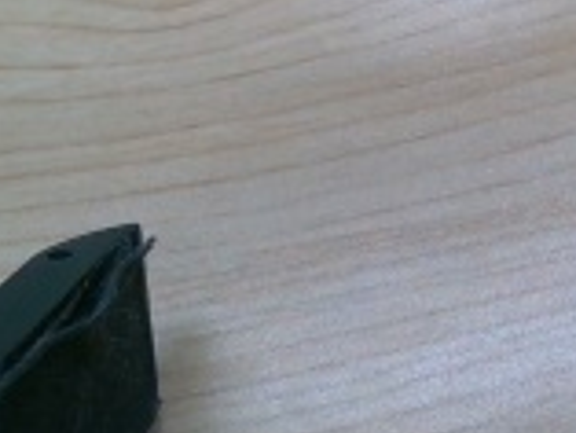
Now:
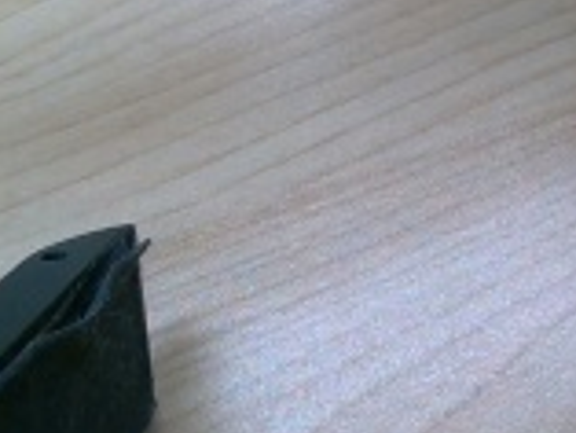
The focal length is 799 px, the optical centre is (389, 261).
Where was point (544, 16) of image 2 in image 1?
out of view
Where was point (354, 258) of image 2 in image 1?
out of view
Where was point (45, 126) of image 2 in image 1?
[379, 83]
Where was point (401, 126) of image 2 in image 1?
out of view
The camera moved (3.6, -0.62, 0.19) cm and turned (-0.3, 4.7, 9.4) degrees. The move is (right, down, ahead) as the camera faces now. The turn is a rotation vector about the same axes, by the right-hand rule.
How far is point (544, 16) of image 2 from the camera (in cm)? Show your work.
Match in image 1: out of view, so can't triangulate
Estimated depth: about 12.9 cm
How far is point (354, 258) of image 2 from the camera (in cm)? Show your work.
Match in image 1: out of view, so can't triangulate
Estimated depth: about 11.0 cm
